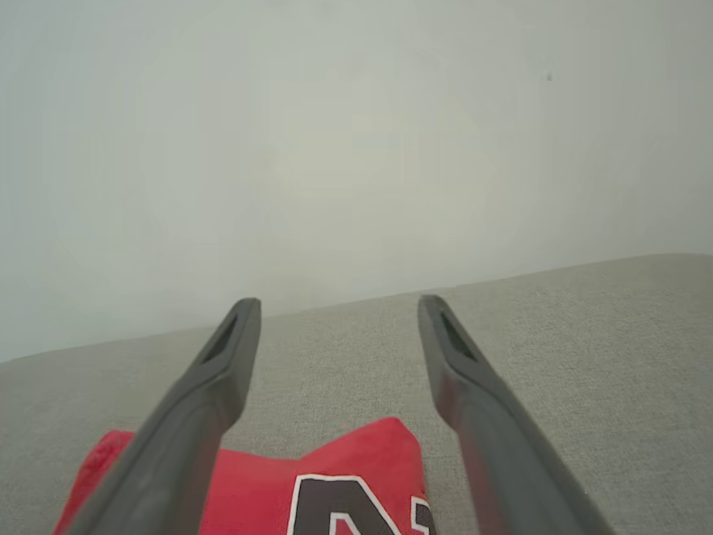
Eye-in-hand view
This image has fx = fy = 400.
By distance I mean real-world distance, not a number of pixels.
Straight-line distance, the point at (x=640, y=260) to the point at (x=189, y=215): 64.1 centimeters.
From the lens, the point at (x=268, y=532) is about 17.7 centimeters away.
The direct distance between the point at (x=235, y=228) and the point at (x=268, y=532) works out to 53.5 centimeters.
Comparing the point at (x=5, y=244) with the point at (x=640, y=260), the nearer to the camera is the point at (x=640, y=260).
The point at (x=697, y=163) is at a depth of 54.8 centimeters.
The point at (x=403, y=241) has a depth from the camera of 63.2 centimeters.
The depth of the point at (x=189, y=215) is 65.2 centimeters.
